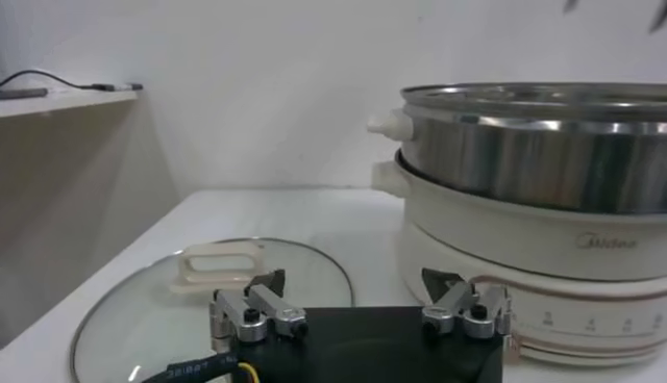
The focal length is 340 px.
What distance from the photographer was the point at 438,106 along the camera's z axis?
28.1cm

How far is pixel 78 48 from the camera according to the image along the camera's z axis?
65.0 cm

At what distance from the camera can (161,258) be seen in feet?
1.561

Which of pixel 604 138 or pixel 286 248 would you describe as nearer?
pixel 604 138

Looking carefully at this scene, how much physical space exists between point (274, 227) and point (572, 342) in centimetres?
41.9

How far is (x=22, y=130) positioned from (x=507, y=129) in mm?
910

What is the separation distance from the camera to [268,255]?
18.55 inches

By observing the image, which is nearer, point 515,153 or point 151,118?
point 515,153

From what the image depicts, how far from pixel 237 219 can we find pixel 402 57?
16.58 inches

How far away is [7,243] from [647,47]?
141.2 centimetres

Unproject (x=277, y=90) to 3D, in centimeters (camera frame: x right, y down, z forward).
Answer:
(-11.5, -20.4, 66.6)

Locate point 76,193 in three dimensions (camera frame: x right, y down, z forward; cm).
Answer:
(-58.1, -0.4, 75.6)

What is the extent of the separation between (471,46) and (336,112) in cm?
27.7

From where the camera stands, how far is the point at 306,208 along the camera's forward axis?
2.081ft

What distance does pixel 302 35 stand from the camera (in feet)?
2.063

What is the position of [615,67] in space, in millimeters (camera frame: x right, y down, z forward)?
(515, -236, 627)

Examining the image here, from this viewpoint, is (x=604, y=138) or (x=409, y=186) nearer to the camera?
(x=604, y=138)

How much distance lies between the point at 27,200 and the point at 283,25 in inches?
27.45

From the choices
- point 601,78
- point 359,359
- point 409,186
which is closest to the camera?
point 359,359

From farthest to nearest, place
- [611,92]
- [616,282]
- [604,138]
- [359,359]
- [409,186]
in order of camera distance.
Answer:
1. [611,92]
2. [409,186]
3. [616,282]
4. [604,138]
5. [359,359]

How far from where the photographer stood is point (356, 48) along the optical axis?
0.632 meters

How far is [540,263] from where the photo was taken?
0.259m

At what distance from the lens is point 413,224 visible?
356mm
